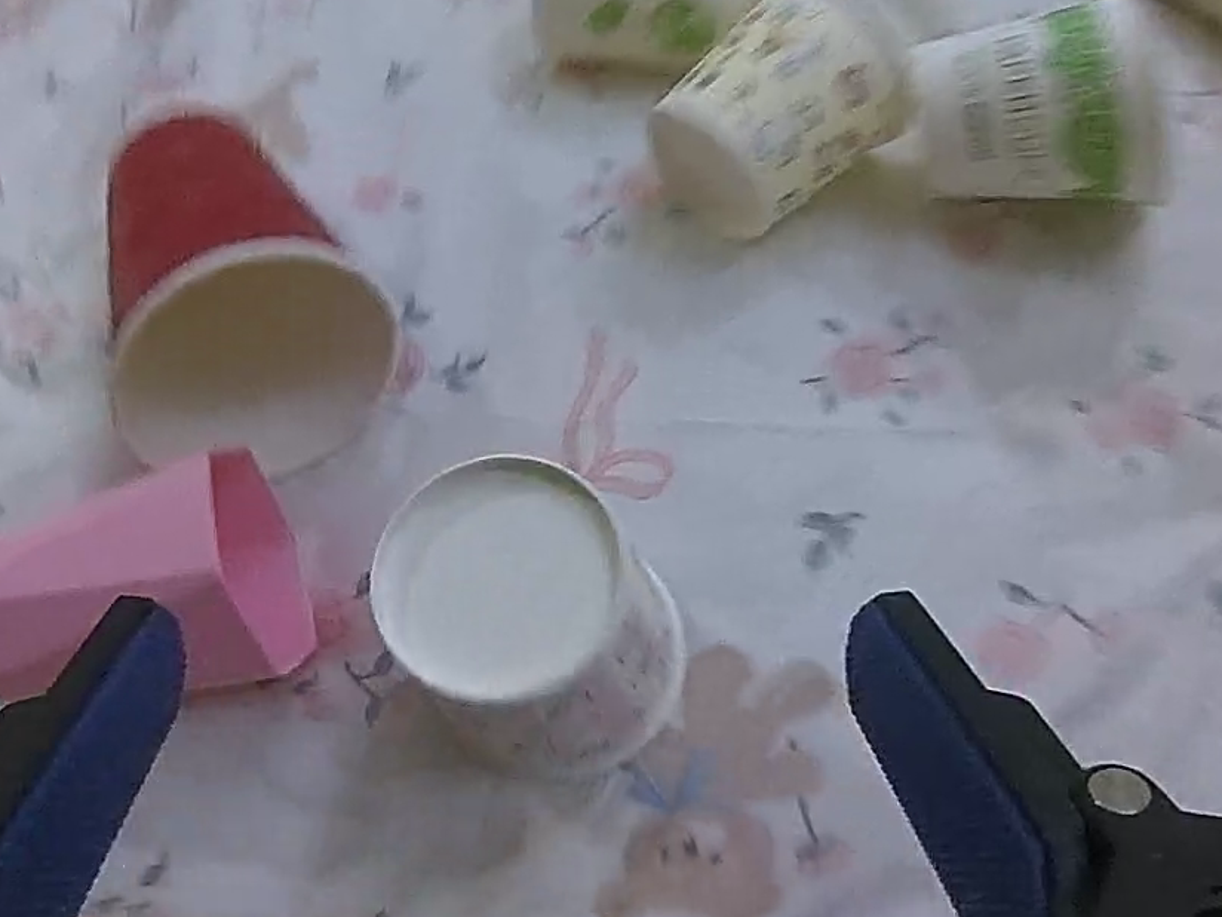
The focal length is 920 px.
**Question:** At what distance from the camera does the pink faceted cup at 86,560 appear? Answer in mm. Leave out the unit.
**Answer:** 216

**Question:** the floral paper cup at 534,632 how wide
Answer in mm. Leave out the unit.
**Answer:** 50

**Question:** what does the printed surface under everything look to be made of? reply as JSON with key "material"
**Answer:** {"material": "fabric"}

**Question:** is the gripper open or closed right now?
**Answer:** The gripper is open.

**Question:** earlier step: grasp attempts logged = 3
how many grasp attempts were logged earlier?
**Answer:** 3 attempts

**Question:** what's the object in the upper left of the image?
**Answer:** a red cup on its side

